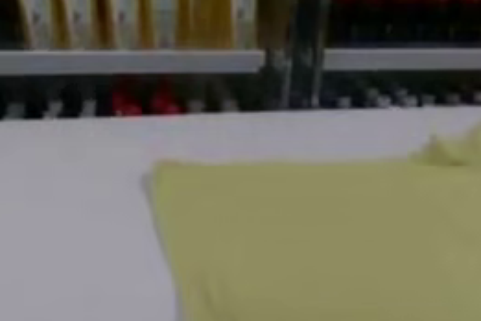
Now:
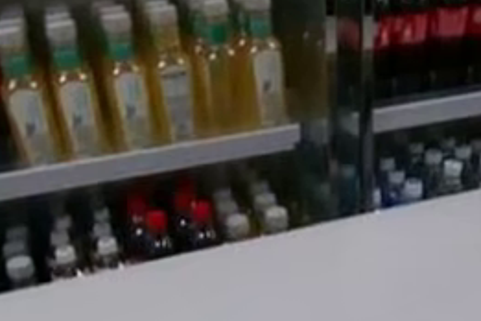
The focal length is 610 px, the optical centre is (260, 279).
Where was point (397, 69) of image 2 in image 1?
[357, 17]
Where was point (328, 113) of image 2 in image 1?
[289, 46]
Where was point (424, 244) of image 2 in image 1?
[294, 135]
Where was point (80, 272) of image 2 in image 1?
hidden
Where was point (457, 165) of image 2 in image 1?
hidden
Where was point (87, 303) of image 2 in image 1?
[53, 134]
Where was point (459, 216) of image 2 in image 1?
[328, 123]
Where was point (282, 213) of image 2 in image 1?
hidden
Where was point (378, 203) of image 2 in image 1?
hidden
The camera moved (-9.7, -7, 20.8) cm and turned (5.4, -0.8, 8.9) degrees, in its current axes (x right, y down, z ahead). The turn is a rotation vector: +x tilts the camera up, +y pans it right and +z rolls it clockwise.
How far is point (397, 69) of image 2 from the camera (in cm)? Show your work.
In image 1: (357, 17)
Lens distortion: small
Corrected for the turn = (357, 17) rotated by (-5.4, 0.8, -8.9) degrees = (326, 70)
Disparity in x = 326 - 397 = -71 px
Pixels from centre = 326 - 260 = 66 px
Depth = (focal length × move right - pixels from centre × move ahead) / disparity = (610 × (-9.7) - 66 × 20.8) / (-71) = (-5917 - 1372.8) / (-71) = -7289.8 / (-71) = 102.7 cm
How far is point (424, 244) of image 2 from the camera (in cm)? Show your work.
In image 1: (294, 135)
Lens distortion: small
Corrected for the turn = (294, 135) rotated by (-5.4, 0.8, -8.9) degrees = (284, 190)
Disparity in x = 284 - 424 = -140 px
Pixels from centre = 284 - 260 = 24 px
Depth = (focal length × move right - pixels from centre × move ahead) / disparity = (610 × (-9.7) - 24 × 20.8) / (-140) = (-5917 - 499.2) / (-140) = -6416.2 / (-140) = 45.8 cm
